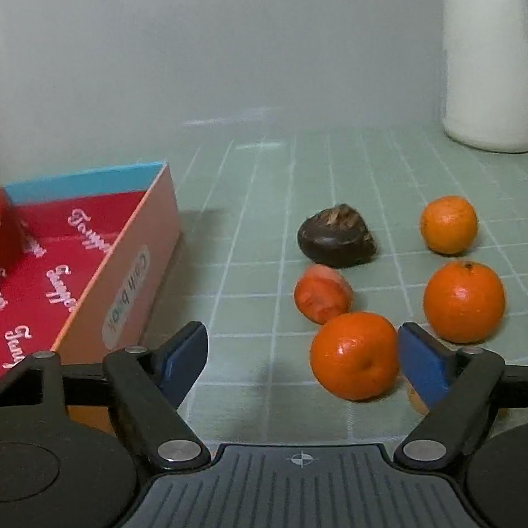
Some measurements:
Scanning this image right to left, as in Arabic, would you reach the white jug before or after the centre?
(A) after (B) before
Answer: (B)
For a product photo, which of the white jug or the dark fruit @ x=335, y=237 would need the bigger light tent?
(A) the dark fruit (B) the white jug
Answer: (B)
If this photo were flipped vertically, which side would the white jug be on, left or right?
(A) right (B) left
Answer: (A)
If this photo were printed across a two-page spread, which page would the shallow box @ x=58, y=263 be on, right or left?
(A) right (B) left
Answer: (B)
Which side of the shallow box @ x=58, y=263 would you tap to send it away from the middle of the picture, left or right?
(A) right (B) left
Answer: (A)
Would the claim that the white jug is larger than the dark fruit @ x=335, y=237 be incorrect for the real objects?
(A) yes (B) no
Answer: (B)
